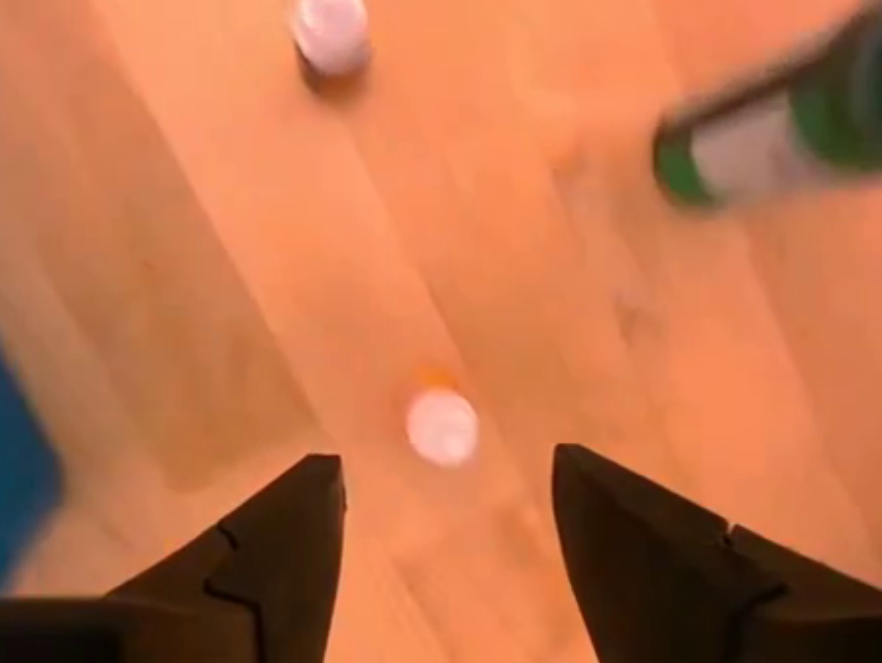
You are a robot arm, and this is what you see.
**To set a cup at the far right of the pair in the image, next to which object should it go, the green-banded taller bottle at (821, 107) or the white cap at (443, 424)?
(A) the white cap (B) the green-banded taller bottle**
(B)

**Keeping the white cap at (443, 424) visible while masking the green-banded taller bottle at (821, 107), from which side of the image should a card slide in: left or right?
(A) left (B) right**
(B)

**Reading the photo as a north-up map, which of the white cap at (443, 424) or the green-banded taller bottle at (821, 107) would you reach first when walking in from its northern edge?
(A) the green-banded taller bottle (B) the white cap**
(A)

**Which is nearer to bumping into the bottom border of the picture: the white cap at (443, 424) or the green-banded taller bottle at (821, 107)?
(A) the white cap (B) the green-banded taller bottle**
(A)

